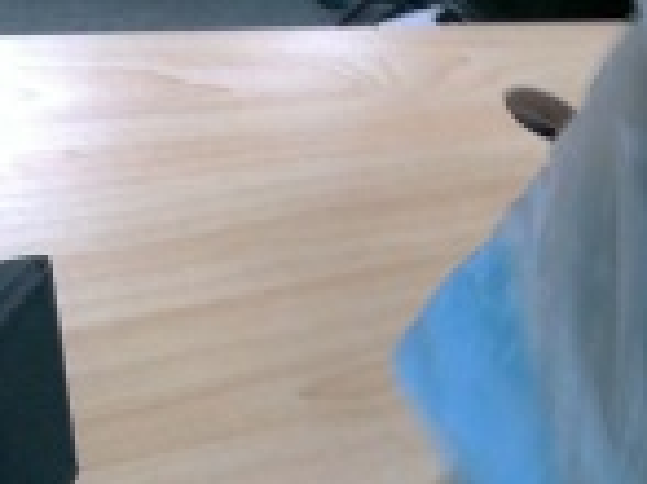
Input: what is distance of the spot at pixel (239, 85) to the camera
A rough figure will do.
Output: 44 cm
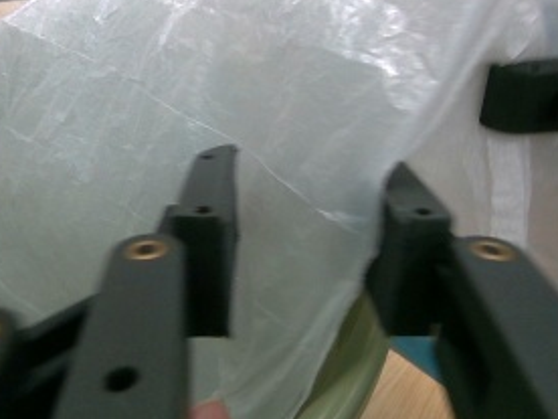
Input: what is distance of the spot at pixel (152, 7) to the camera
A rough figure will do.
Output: 15 cm
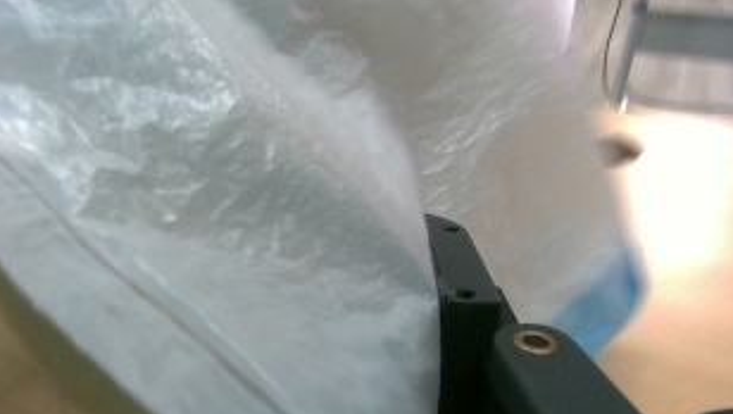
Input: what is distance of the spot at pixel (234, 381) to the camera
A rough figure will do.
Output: 6 cm
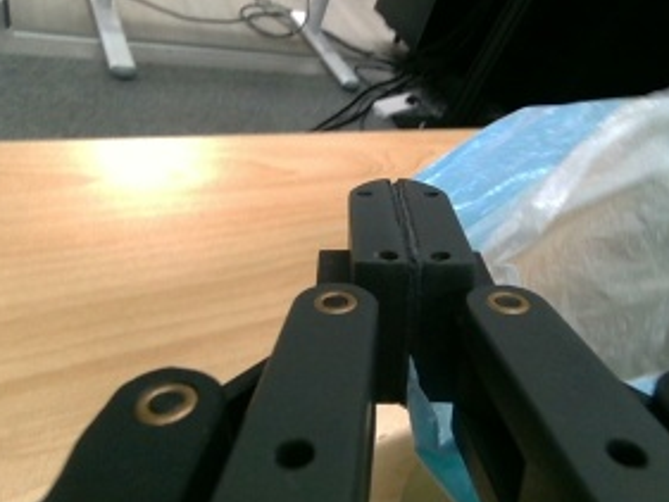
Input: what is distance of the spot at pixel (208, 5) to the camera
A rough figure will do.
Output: 189 cm
